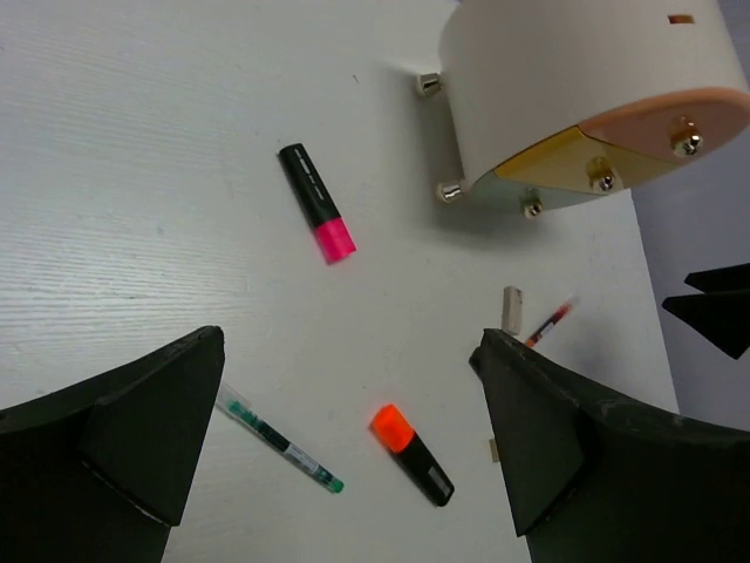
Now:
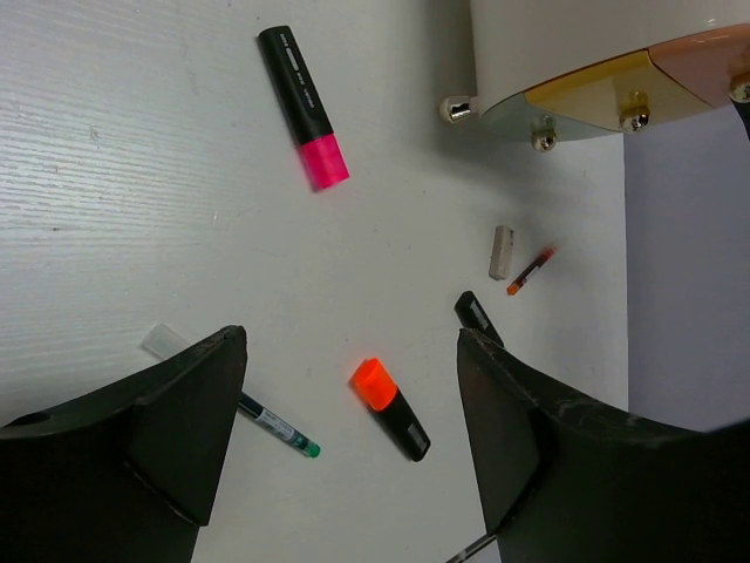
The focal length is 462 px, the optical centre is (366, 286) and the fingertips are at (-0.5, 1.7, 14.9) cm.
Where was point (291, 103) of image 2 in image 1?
[305, 198]
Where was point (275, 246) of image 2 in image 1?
[298, 308]
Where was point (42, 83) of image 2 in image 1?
[128, 200]
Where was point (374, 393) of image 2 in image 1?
[392, 435]
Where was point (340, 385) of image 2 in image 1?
[361, 428]
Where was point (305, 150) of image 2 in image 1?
[319, 232]
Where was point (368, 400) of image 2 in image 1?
[387, 442]
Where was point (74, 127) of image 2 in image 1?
[146, 226]
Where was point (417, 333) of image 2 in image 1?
[433, 384]
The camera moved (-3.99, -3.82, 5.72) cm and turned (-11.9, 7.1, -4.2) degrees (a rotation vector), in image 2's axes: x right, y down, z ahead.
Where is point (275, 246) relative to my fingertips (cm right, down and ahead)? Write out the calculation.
Match in image 1: (298, 308)
Lens distortion: small
With the camera's turn undone = (298, 308) rotated by (11.9, -7.1, 4.2) degrees = (239, 203)
Disparity in y = 203 - 246 = -43 px
Pixels from centre = 203 - 286 = -83 px
Depth = (focal length * move down - pixels from centre * move ahead) / disparity = (462 * (-3.82) - (-83) * 5.72) / (-43) = (-1764.84 - (-474.76)) / (-43) = -1290.08 / (-43) = 30.0 cm
Right of the camera = (x - centre x) * depth / focal length = (275 - 366) * 30.0 / 462 = -5.9 cm
Down from the camera = (y - centre y) * depth / focal length = (246 - 286) * 30.0 / 462 = -2.6 cm
Offset = (right, down, depth) - fingertips = (-5.9, -2.6, 30.0) - (-0.5, 1.7, 14.9) = (-5.4, -4.3, 15.1) cm
Between the fingers? no
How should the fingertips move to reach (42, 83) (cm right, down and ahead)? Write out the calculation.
Match in image 1: (128, 200)
Lens distortion: small
With the camera's turn undone = (128, 200) rotated by (11.9, -7.1, 4.2) degrees = (41, 61)
Disparity in y = 61 - 83 = -22 px
Pixels from centre = 61 - 286 = -225 px
Depth = (focal length * move down - pixels from centre * move ahead) / disparity = (462 * (-3.82) - (-225) * 5.72) / (-22) = (-1764.84 - (-1287)) / (-22) = -477.84 / (-22) = 21.7 cm
Right of the camera ≈ -15.4 cm
Down from the camera ≈ -9.6 cm
Offset = (right, down, depth) - fingertips = (-15.4, -9.6, 21.7) - (-0.5, 1.7, 14.9) = (-14.9, -11.3, 6.8) cm
Between the fingers? no
